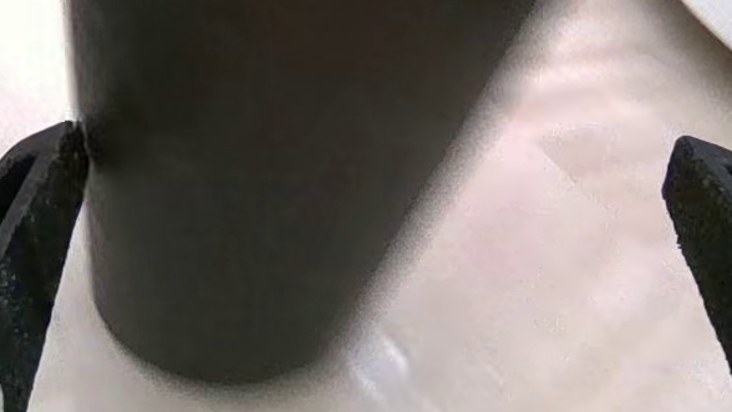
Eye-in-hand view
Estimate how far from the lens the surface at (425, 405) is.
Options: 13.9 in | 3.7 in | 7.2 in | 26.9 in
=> 7.2 in
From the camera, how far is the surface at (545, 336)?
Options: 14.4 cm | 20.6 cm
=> 20.6 cm
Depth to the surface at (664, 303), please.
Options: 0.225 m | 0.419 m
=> 0.225 m
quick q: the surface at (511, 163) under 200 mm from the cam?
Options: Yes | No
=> No
